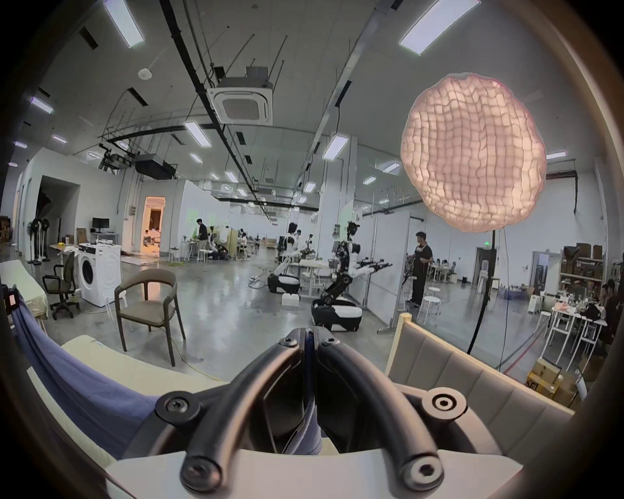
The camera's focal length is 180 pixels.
Estimate the distance between the camera and the surface at 361,180. (in feet) No need to be exact. Measured from the camera, the surface at 361,180 is 26 feet away.
For my depth test, please say which of the surface at 295,181 and the surface at 266,93 is the farther object. Comparing how far the surface at 295,181 and the surface at 266,93 are from the camera, the farther is the surface at 295,181.
depth of the surface at 384,257
(in feet) No need to be exact. The camera's distance to the surface at 384,257 comes out to 9 feet.
Compute the depth of the surface at 385,256 in camera coordinates. (in feet) No need to be exact. The image puts the surface at 385,256 at a depth of 9 feet.
The surface at 243,97 — depth, in feet? No need to be exact. Along the camera's viewing axis, the surface at 243,97 is 7 feet out.
How far away does the surface at 434,186 sit from the point where this was shot, in feet? No need to be exact. From the viewpoint of this photo, the surface at 434,186 is 3 feet away.
